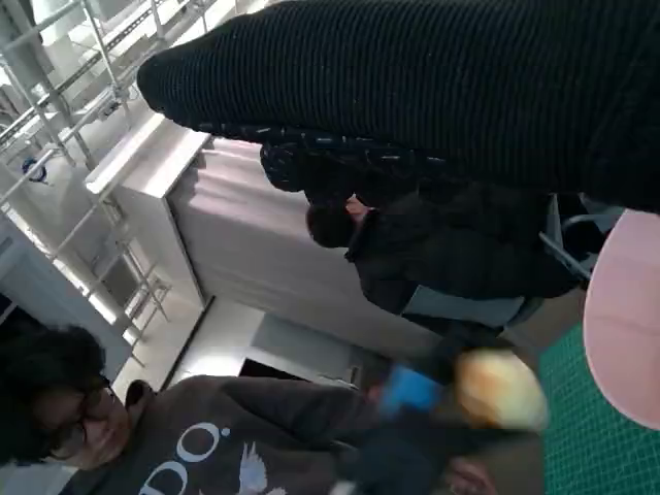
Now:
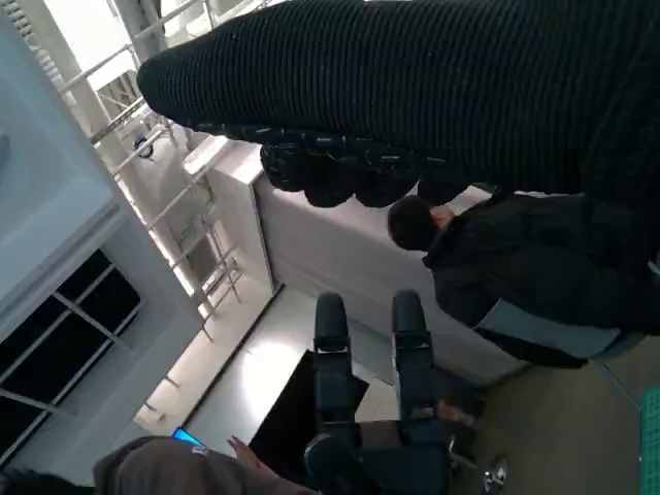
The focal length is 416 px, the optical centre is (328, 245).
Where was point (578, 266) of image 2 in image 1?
[482, 246]
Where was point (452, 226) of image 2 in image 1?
[368, 220]
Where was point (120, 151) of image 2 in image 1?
[6, 176]
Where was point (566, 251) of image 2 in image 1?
[471, 233]
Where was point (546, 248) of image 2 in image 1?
[453, 232]
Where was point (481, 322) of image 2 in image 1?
[406, 307]
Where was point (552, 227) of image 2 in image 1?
[457, 212]
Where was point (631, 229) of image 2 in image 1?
[523, 206]
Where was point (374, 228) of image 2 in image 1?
[298, 228]
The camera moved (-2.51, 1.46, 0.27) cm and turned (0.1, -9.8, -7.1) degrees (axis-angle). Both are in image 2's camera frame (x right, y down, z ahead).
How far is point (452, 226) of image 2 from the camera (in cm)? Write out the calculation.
Same point in image 1: (368, 220)
Lens distortion: small
Corrected for the turn = (368, 220) rotated by (-0.1, 9.8, 7.1) degrees = (444, 230)
Parallax in x = 444 - 452 = -8 px, too small to triangulate
Estimated depth ≈ 129.4 cm
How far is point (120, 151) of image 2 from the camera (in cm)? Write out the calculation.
Same point in image 1: (6, 176)
Lens distortion: small
Corrected for the turn = (6, 176) rotated by (-0.1, 9.8, 7.1) degrees = (117, 153)
Parallax in x = 117 - 120 = -3 px, too small to triangulate
Estimated depth ≈ 248.6 cm
